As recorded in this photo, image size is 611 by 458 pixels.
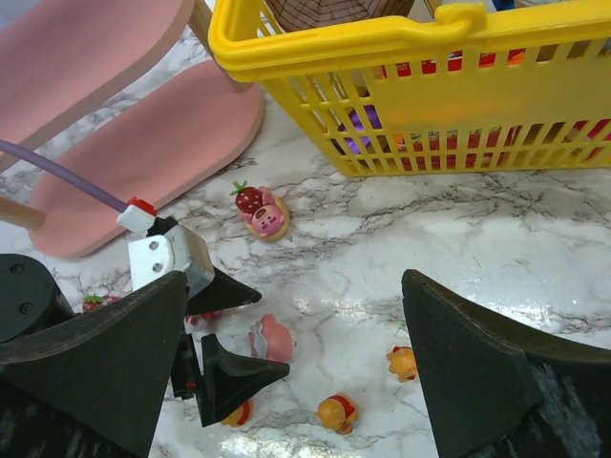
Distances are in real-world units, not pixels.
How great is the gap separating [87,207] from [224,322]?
0.267 metres

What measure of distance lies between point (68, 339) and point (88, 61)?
1.160ft

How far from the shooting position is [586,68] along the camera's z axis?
0.220 m

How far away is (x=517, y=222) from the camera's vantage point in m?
0.373

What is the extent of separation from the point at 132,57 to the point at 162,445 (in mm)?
400

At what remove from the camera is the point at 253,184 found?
1.584 ft

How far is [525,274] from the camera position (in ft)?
1.170

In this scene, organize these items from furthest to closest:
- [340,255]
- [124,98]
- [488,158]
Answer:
1. [124,98]
2. [340,255]
3. [488,158]

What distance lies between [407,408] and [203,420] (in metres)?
0.186

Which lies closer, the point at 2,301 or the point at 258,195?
the point at 2,301

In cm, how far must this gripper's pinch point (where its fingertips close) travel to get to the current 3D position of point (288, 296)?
27.8

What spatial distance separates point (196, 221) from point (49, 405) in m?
0.434

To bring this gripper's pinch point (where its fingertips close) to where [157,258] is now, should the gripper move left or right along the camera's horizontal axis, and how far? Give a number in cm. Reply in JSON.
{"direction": "left", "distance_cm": 8.5}

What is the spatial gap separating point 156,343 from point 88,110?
0.309 meters

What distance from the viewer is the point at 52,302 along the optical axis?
0.209 meters

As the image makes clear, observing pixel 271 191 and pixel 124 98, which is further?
pixel 124 98

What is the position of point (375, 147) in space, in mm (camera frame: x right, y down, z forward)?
(63, -78, 351)

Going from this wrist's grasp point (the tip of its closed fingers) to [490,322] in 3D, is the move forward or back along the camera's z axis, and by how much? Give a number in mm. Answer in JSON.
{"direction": "back", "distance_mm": 59}

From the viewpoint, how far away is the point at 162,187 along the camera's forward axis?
48.9 centimetres

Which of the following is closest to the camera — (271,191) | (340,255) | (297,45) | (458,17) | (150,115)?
(458,17)

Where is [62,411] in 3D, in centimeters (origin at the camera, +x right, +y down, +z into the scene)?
(-5.0, 3.7, 7.5)

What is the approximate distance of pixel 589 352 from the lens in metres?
0.068

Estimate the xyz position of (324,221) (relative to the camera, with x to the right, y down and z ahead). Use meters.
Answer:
(0.019, -0.011, 0.437)

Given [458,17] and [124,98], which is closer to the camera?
[458,17]

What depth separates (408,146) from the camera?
343mm

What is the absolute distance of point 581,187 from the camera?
1.198ft

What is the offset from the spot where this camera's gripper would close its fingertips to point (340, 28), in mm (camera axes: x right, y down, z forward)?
(24, -132, 57)
